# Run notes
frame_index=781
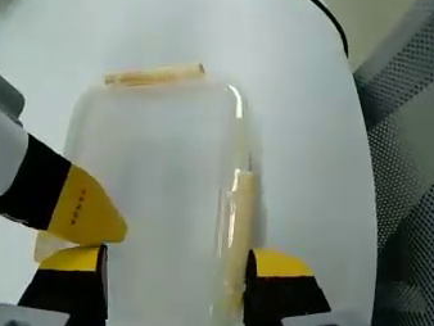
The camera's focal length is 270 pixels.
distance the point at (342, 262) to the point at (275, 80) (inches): 6
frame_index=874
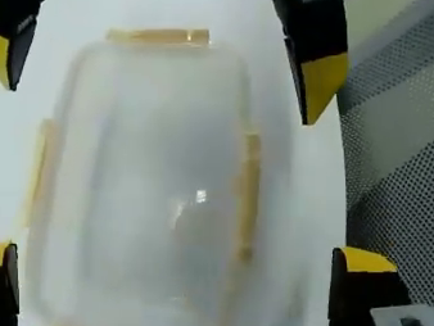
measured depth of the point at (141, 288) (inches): 7
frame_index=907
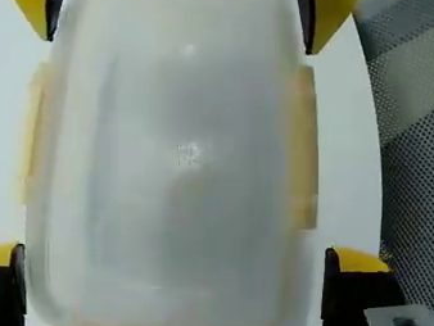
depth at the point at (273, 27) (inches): 7
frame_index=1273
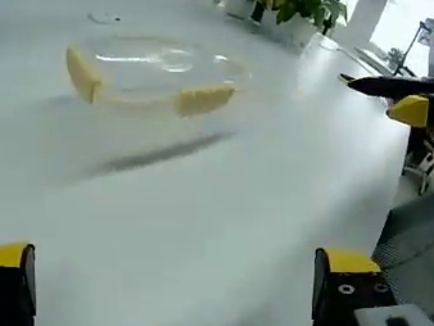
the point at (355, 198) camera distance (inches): 13
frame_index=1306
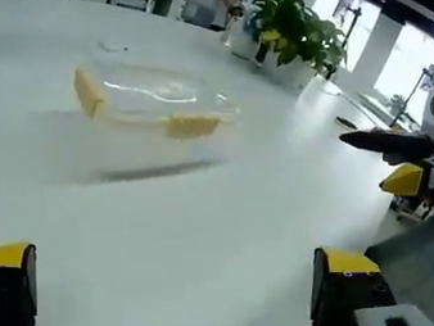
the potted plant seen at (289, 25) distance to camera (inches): 32
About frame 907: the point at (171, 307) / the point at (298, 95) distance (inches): 6
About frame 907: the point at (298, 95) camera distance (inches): 7
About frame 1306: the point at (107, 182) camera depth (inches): 9
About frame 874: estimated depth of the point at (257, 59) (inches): 9
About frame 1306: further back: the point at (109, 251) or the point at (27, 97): point at (27, 97)
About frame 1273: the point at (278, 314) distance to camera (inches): 7
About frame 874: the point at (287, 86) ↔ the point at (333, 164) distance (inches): 3
